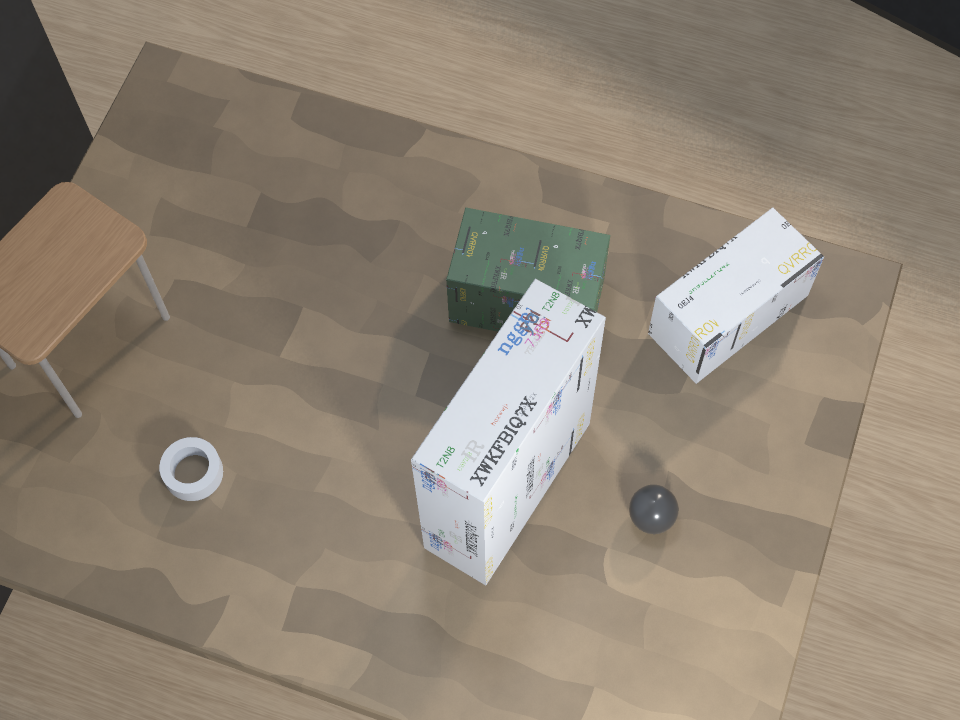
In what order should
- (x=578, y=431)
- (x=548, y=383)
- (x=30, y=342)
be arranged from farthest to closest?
(x=578, y=431)
(x=30, y=342)
(x=548, y=383)

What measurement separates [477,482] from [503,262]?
26.8cm

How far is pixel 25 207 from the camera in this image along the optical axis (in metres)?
1.56

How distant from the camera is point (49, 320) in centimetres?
114.7

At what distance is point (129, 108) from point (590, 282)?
1.578ft

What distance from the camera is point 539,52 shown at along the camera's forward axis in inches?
85.02

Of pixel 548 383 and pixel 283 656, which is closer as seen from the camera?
pixel 548 383

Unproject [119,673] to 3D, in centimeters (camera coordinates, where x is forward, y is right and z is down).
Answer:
(179.2, -43.3, 37.7)

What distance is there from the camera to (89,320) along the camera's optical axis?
4.253ft

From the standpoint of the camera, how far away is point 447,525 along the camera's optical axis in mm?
1109

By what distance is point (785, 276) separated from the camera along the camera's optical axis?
122.5cm

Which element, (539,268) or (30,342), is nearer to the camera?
(30,342)

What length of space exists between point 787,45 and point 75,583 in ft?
4.55

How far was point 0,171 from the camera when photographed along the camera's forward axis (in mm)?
1491

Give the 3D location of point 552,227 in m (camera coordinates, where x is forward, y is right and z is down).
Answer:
(1.238, 0.060, -0.110)

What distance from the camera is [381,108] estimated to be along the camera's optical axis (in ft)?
6.96

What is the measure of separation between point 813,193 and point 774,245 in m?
0.86
